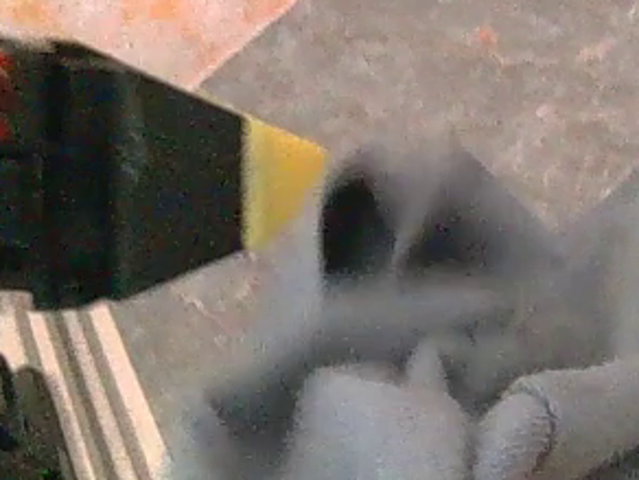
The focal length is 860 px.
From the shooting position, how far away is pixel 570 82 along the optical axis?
1.408 ft

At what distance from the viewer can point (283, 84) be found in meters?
0.567

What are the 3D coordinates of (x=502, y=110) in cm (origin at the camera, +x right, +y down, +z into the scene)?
(9.6, -6.8, 44.3)

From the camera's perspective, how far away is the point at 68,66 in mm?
212

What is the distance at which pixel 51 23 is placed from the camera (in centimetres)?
65.0

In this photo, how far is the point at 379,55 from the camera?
1.734ft

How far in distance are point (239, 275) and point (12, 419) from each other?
14.6 centimetres

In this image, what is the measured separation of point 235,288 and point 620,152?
0.218 m

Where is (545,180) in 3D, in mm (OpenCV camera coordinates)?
(109, -28, 401)

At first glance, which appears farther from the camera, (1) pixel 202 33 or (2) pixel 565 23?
(1) pixel 202 33

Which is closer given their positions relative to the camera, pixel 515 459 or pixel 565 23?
pixel 515 459

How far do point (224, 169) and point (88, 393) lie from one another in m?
0.307

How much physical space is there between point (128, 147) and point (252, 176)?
32 millimetres

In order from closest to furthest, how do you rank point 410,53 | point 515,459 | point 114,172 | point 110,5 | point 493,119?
point 515,459 → point 114,172 → point 493,119 → point 410,53 → point 110,5

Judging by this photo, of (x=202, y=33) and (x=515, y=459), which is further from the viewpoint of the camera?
(x=202, y=33)

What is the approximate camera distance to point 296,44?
1.920 feet

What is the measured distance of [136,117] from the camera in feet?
0.704

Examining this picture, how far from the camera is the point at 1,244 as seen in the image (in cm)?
21.1

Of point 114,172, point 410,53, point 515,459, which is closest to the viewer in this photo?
point 515,459

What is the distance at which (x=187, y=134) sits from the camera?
0.221 metres

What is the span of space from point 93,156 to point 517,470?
16.6 centimetres

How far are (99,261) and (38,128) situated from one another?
1.49 inches

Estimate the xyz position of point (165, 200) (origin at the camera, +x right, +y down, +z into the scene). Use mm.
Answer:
(-38, -10, 222)
